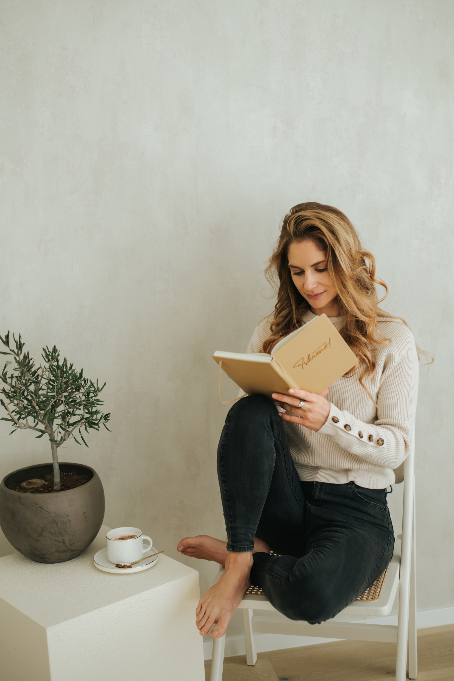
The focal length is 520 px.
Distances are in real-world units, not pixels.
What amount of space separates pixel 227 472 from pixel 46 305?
2.34 ft

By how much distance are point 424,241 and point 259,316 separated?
57 cm

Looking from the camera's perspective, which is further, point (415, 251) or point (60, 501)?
point (415, 251)

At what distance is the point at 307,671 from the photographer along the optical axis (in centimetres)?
148

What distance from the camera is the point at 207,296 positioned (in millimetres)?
1528

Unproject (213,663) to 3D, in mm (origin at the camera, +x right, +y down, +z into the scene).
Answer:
(-29, 706, 1127)

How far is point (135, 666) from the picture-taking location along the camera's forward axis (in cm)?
101

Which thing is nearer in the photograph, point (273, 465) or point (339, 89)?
point (273, 465)

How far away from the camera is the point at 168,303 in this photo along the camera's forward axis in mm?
1506

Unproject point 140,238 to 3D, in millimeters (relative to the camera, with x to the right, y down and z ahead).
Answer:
(-247, -291, 1477)

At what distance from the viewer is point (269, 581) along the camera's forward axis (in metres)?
1.03

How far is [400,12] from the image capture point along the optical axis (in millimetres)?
1561

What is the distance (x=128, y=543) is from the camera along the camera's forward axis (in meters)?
1.10

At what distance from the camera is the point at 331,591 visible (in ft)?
3.21

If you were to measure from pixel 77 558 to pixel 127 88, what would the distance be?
123 centimetres

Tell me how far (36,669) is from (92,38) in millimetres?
1512

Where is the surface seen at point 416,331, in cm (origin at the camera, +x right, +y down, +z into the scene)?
(60, -3, 162)

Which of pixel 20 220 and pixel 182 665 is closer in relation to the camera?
pixel 182 665

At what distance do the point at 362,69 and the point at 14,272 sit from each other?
118cm

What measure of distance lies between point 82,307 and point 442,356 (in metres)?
1.11

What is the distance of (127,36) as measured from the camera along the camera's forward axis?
143 cm
